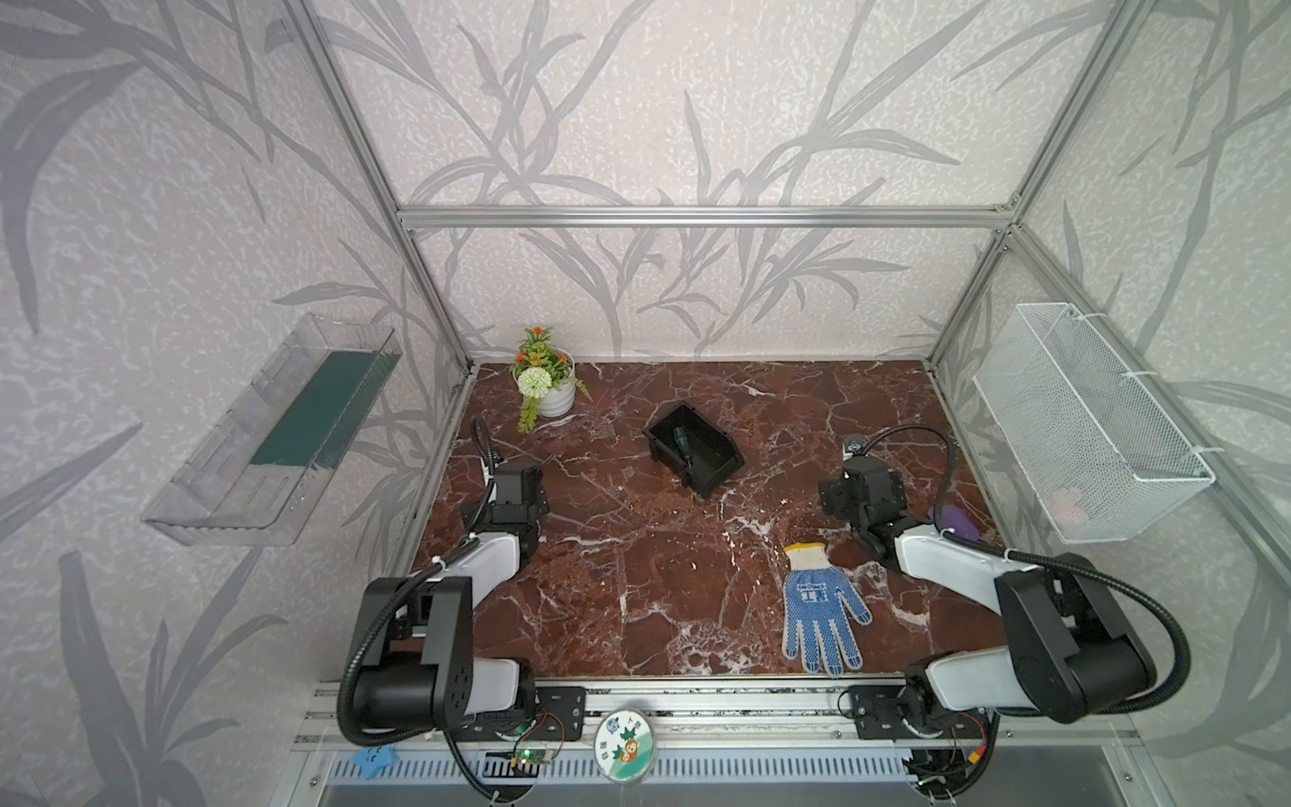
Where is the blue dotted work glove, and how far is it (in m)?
(818, 597), 0.863 m
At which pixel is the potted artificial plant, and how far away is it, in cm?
(542, 372), 99.0 cm
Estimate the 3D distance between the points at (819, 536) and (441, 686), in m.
0.705
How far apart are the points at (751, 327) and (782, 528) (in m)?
0.504
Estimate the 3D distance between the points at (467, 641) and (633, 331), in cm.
86.2
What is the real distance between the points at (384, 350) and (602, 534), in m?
0.487
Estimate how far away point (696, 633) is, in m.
0.832
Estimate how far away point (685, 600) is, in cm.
86.9
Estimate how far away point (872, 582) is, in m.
0.889
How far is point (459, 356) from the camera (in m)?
1.226
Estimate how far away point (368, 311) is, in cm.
91.4
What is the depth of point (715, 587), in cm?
88.3
